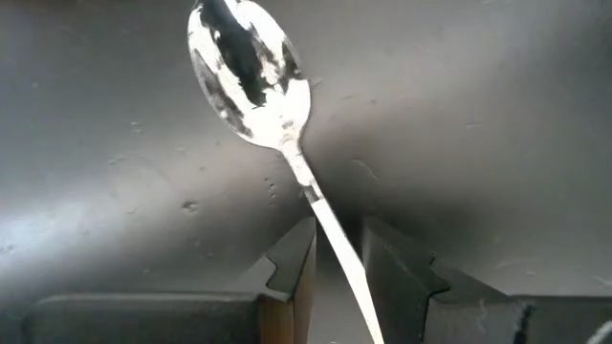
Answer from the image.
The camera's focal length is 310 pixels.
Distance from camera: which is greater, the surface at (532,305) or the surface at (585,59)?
the surface at (585,59)
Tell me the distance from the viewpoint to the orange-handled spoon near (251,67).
about 0.102 m
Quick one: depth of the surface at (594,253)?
about 0.113 m
